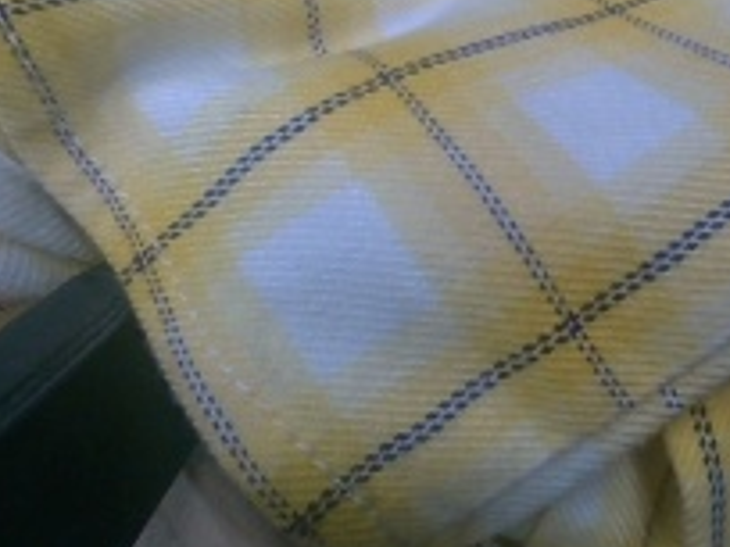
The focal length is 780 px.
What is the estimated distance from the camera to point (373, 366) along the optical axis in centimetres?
6.6

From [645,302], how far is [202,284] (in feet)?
0.12

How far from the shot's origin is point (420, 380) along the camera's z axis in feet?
0.21

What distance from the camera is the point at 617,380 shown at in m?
0.06

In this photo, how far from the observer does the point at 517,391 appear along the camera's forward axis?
64 millimetres

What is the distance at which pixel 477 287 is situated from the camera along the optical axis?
0.210 feet

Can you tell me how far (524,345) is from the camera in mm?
64

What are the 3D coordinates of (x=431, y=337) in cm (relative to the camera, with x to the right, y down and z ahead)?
(0.6, 0.5, 6.5)

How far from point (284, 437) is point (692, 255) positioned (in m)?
0.04

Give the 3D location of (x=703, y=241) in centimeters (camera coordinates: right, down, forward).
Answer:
(2.9, -0.3, 6.2)

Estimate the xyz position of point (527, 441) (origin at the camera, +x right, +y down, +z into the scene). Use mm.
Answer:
(14, 14, 64)

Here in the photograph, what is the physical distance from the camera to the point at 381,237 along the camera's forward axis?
0.07 m

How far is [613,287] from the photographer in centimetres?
6.3

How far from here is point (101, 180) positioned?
0.252 feet

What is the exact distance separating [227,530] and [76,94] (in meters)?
0.05
